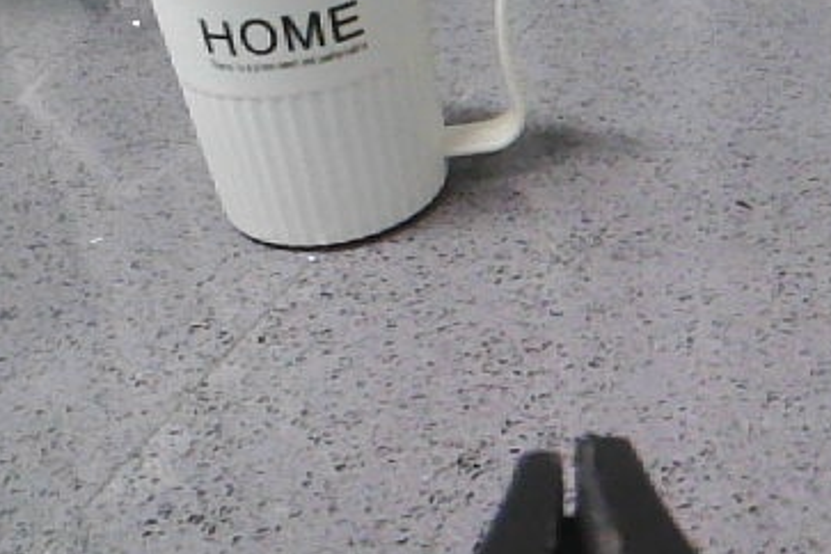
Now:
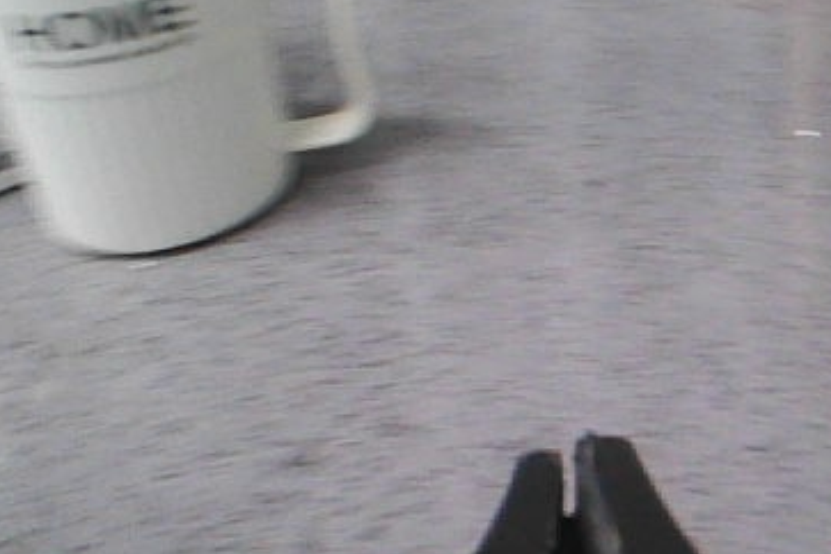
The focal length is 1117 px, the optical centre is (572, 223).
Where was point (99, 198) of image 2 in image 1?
[278, 193]
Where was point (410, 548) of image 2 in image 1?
out of view
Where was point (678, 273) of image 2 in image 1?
out of view
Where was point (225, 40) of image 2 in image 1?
[403, 50]
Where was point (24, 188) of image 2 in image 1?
[198, 177]
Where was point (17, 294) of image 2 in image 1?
[197, 279]
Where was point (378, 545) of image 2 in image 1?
hidden
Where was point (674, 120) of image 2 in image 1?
[824, 143]
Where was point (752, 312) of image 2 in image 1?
out of view
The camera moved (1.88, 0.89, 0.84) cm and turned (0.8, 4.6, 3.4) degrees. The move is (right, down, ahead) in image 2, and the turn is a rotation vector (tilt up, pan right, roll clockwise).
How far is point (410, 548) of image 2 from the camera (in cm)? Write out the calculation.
Match in image 1: out of view, so can't triangulate
Estimated depth ≈ 22.9 cm
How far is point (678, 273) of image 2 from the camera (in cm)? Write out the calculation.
Match in image 1: out of view, so can't triangulate
Estimated depth ≈ 30.3 cm
